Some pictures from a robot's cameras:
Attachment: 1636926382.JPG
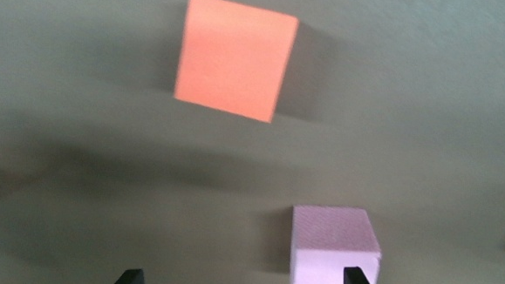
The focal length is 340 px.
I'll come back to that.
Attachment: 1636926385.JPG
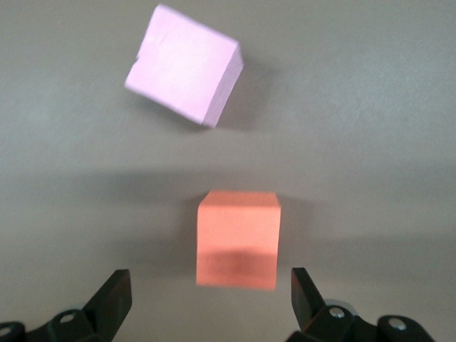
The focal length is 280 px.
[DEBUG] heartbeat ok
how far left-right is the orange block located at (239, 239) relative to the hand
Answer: Right: 18 mm.
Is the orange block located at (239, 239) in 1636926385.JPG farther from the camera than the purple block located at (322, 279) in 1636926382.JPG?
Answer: No.
